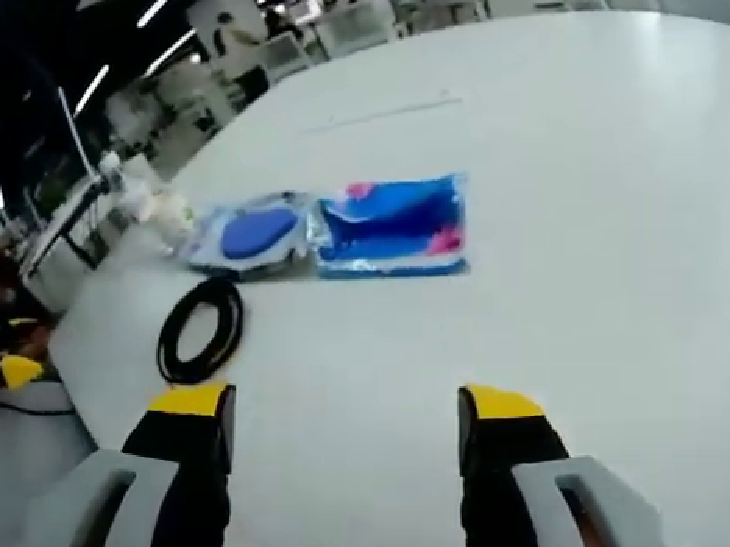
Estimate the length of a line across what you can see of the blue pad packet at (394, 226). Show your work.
True size ≈ 13.0 cm
Endpoints: (309, 229), (463, 224)
Size in the image = √((463 − 309)² + (229 − 224)²) = 154 px
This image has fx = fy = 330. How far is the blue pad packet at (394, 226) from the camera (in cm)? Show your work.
Depth = focal length × true size ÷ size in the image = 330 × 13.0 ÷ 154 = 27.9 cm
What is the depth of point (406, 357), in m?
0.192
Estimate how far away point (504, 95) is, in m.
0.378
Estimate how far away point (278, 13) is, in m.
2.649
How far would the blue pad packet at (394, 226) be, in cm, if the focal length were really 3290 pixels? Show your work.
Depth = focal length × true size ÷ size in the image = 3290 × 13.0 ÷ 154 = 277.7 cm
